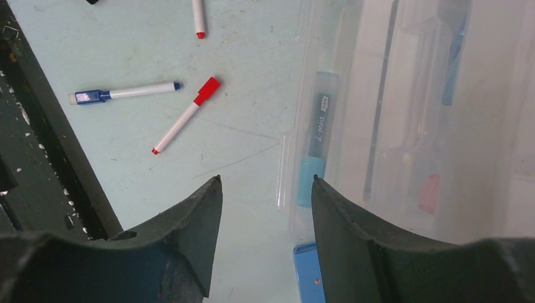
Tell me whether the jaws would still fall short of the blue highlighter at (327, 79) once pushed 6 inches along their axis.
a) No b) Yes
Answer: a
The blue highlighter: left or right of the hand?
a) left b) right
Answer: b
